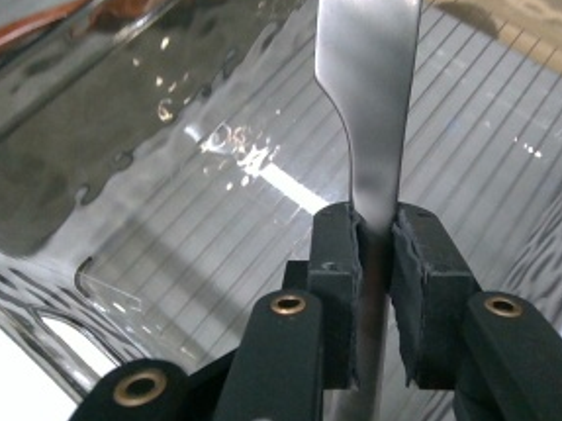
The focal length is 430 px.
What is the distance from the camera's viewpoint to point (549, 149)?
191 mm

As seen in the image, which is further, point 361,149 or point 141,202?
point 141,202

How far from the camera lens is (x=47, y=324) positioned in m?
0.13

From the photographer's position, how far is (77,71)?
15.7 cm

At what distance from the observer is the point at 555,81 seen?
204 millimetres

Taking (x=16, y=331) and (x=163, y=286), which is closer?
(x=16, y=331)

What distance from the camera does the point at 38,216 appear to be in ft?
0.62

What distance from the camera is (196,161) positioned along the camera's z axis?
209mm

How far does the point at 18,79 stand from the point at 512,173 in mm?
198

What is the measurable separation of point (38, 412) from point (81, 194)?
8.9 centimetres

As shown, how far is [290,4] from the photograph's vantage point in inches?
8.71

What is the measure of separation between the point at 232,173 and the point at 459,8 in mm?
158

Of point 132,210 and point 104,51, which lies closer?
point 104,51

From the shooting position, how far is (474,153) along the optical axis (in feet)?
0.64

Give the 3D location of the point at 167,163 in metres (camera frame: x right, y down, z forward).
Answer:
(-0.053, -0.022, 0.210)

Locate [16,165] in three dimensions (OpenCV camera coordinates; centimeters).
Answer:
(-9.3, -1.6, 16.2)

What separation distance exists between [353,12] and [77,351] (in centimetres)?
11.8
